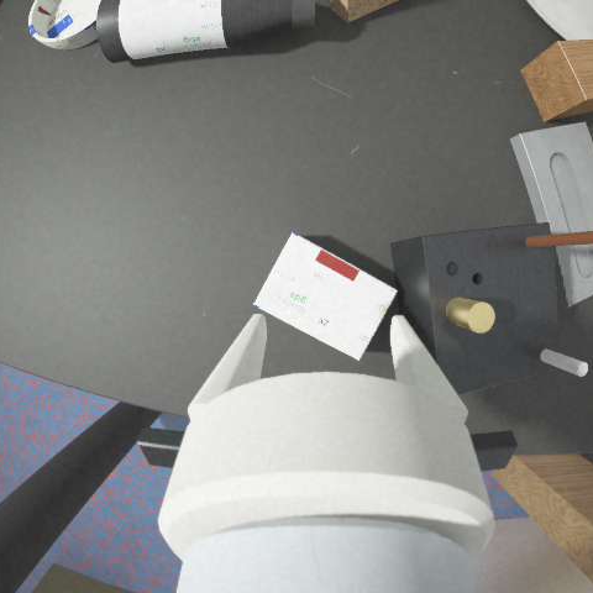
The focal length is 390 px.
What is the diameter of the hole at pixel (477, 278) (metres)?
0.006
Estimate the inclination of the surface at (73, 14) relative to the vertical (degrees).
90
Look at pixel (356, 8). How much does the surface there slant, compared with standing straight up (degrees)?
13
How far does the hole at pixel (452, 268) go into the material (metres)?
0.004
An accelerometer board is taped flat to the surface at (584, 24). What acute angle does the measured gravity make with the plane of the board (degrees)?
90
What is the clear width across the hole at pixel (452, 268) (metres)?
0.006
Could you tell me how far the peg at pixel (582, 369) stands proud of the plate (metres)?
0.031
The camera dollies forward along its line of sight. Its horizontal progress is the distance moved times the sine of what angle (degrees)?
5
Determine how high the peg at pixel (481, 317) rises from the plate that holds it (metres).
0.024
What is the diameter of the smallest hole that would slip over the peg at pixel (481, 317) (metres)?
0.013
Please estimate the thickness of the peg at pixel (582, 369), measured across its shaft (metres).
0.007
